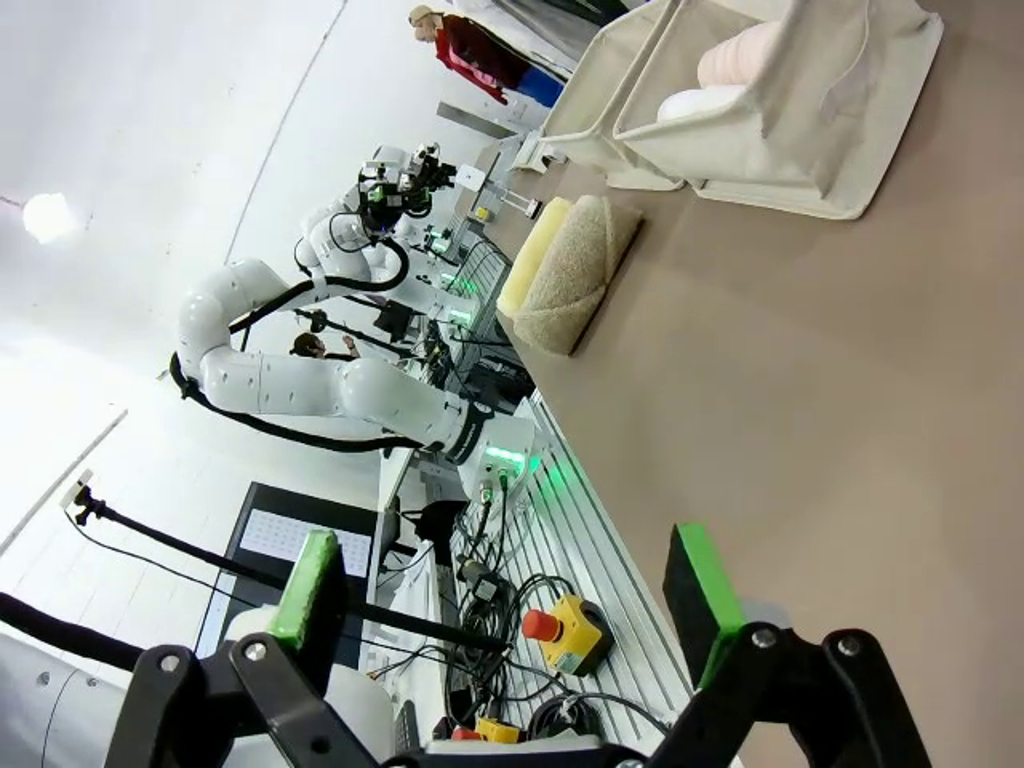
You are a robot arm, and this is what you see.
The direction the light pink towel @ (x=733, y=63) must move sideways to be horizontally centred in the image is left.
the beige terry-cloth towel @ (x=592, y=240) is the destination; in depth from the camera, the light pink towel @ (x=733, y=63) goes farther
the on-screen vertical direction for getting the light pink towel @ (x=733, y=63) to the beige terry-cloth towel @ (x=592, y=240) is down
